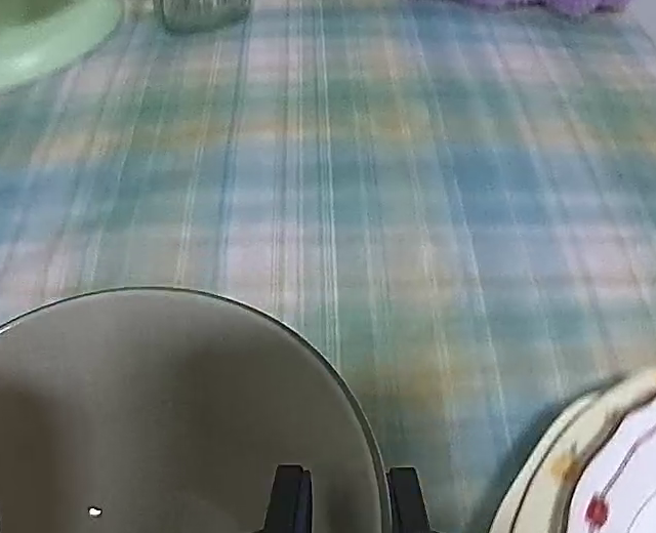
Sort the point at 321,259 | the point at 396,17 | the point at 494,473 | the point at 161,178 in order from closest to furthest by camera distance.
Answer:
the point at 494,473, the point at 321,259, the point at 161,178, the point at 396,17

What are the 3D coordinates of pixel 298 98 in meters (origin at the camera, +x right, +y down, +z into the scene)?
(-0.020, -0.112, 0.413)

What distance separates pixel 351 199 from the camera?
13.94 inches

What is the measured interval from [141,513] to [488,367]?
7.26 inches

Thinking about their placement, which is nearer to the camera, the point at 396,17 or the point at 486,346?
the point at 486,346

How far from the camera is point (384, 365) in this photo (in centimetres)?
28.7

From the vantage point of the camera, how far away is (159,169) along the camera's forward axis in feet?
1.22

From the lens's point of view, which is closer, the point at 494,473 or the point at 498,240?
the point at 494,473

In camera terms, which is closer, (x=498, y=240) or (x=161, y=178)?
(x=498, y=240)

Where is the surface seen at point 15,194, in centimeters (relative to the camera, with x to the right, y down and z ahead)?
(-19.6, -4.9, 36.3)

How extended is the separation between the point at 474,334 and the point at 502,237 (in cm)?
6.8

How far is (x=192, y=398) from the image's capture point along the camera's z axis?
5.69 inches

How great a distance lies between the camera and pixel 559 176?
14.54 inches

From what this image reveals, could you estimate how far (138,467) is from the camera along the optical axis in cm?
14.9

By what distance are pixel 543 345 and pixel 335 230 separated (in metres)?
0.12

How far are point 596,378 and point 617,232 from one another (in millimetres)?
104

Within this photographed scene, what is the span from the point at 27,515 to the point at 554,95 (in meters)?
0.42

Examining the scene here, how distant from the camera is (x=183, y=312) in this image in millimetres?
142

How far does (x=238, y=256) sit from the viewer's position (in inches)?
12.88

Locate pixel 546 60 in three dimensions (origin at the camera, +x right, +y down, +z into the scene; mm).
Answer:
(168, -162, 452)

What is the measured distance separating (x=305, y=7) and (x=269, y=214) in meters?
0.24

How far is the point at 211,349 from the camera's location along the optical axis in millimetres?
142

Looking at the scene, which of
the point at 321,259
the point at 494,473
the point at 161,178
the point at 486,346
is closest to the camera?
the point at 494,473
